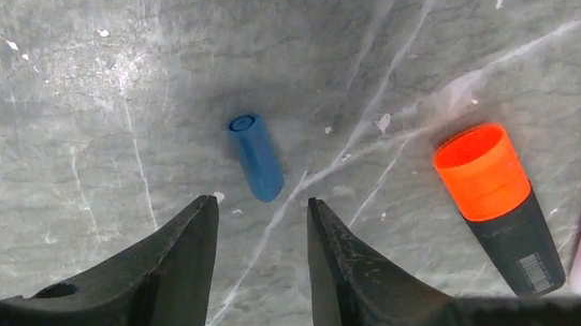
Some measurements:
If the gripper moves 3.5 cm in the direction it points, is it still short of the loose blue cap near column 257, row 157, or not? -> No.
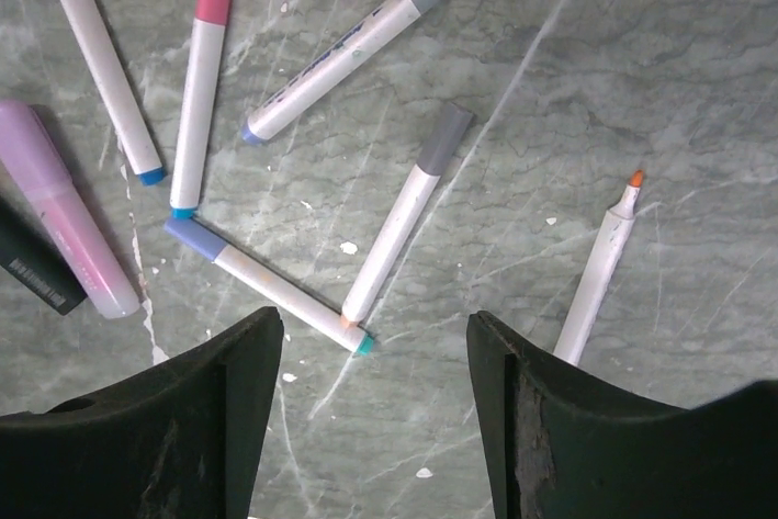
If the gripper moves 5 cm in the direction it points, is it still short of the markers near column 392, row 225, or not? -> Yes.
